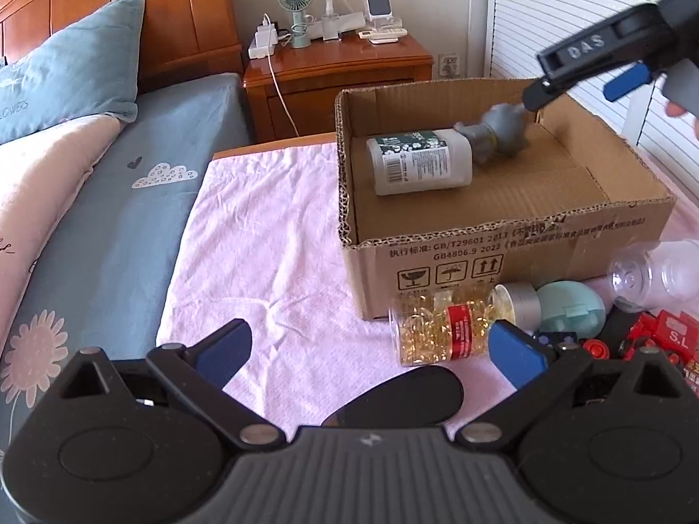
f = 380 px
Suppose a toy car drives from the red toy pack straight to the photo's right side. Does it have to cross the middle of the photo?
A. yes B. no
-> B. no
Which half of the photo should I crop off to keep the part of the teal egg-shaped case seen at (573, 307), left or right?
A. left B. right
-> A. left
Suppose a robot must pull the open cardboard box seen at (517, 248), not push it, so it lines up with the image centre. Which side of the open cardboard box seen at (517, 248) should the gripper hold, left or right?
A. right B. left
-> B. left
